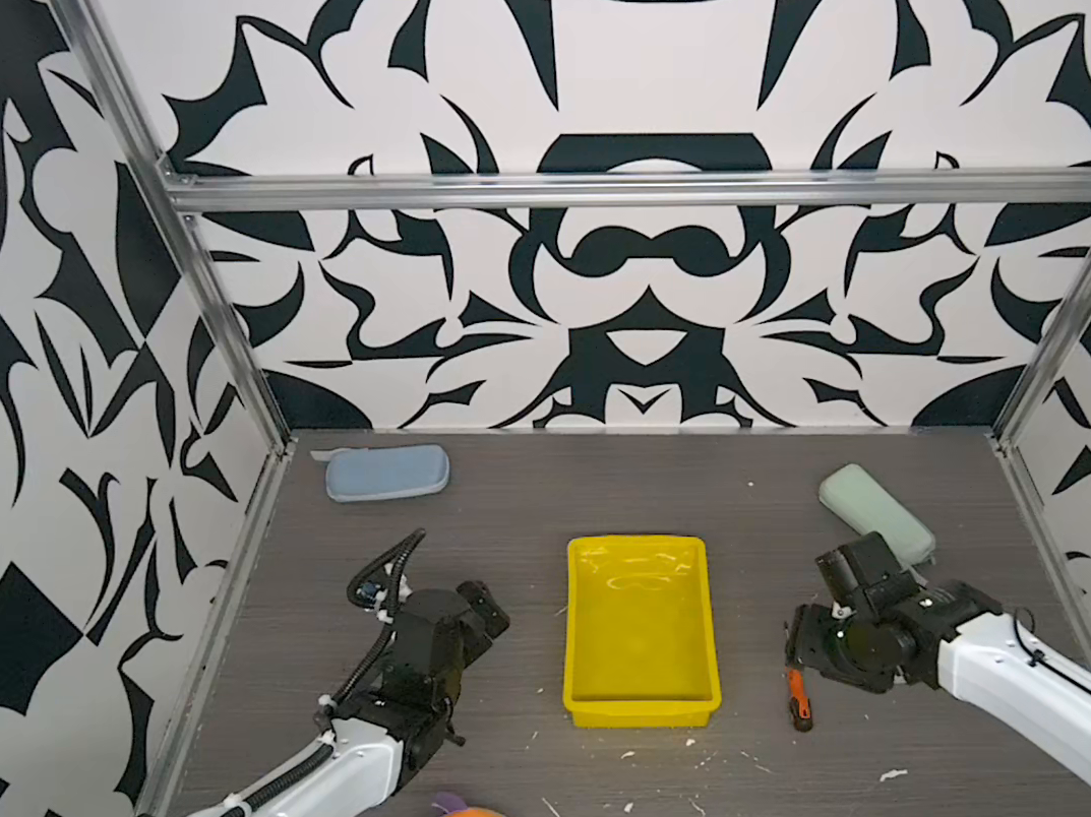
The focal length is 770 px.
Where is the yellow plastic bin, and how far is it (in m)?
(641, 649), 0.993 m
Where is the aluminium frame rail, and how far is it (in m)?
(177, 191), 0.939 m
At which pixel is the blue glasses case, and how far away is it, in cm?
(385, 472), 114.6 cm
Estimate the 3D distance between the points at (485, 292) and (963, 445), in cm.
79.4
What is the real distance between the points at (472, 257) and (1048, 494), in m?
0.923
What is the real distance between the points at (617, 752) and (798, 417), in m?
0.643
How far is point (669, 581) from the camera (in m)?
1.061
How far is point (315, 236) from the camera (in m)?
1.025
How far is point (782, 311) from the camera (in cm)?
111.6
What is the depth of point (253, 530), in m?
1.178
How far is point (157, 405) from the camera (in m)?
0.969
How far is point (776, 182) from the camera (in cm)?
96.0
